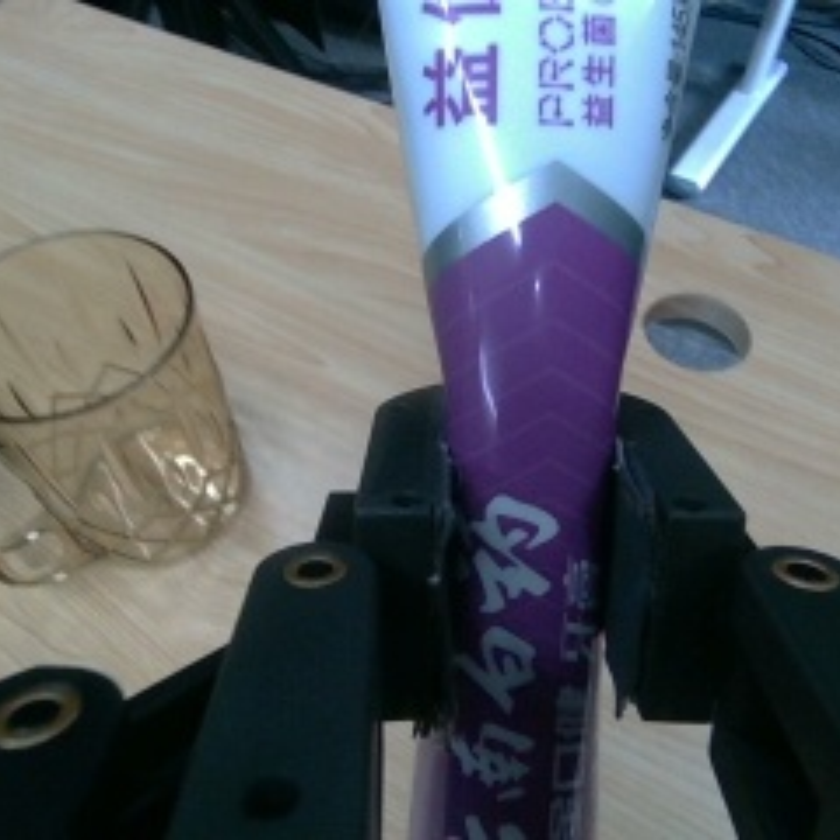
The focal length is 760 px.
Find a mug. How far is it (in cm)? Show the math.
Pixel: (71, 372)
Opposite edges: (15, 248), (70, 569)
Span in pixels = √((70 - 15)² + (569 - 248)²) = 326 px
Real span ≈ 11.8 cm
Depth = focal length × real span / span in pixels = 760 × 11.8 / 326 = 27.5 cm
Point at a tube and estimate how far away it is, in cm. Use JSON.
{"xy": [537, 82], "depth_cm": 7.6}
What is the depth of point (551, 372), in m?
0.08
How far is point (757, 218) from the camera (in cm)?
130.9
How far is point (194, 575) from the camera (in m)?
0.28
